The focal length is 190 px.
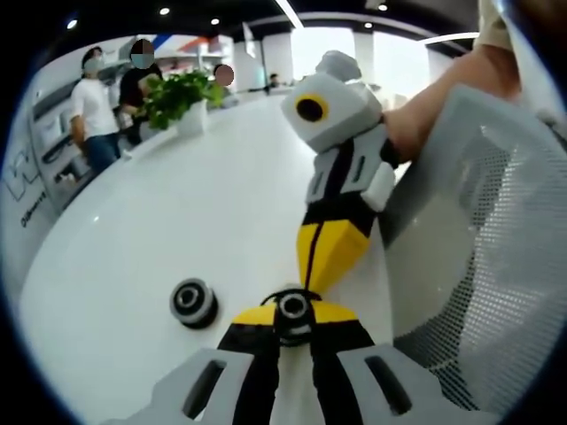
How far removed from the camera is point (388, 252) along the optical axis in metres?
0.207

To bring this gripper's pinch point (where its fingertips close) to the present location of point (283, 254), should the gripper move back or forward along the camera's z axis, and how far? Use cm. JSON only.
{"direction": "forward", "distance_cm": 6.7}

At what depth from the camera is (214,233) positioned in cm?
21.2

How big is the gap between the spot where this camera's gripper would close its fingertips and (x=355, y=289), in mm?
62

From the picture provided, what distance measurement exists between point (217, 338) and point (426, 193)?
0.801 feet

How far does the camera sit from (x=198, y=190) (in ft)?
0.953

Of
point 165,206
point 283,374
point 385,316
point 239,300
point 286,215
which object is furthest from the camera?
point 165,206

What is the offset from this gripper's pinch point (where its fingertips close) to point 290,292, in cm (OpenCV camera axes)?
(-0.3, -0.4, 1.5)

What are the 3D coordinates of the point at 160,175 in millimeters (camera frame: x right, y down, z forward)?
(-315, -104, 374)

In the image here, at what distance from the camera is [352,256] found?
0.111 m

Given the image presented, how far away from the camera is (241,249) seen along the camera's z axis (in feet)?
0.628

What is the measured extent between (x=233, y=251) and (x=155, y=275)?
10.0cm

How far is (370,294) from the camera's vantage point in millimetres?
142

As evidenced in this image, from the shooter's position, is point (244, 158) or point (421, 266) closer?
point (421, 266)

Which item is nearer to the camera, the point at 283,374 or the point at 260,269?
the point at 283,374

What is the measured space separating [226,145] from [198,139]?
19.9 cm

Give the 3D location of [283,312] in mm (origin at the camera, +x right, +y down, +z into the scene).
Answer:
(-4, 65, 119)

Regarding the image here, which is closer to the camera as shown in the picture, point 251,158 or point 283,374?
point 283,374

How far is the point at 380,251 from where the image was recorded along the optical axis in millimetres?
174

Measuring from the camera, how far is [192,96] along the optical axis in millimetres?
507

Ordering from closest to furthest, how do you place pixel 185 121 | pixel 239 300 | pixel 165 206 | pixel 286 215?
pixel 239 300 → pixel 286 215 → pixel 165 206 → pixel 185 121

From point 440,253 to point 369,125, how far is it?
0.140m

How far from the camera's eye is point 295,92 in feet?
0.426

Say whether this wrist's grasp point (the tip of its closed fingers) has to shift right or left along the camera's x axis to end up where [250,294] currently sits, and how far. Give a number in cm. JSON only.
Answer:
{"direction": "left", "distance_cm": 3.8}

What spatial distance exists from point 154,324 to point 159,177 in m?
0.362

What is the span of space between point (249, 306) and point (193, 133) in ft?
2.430

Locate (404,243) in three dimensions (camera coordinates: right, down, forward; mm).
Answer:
(133, 29, 189)
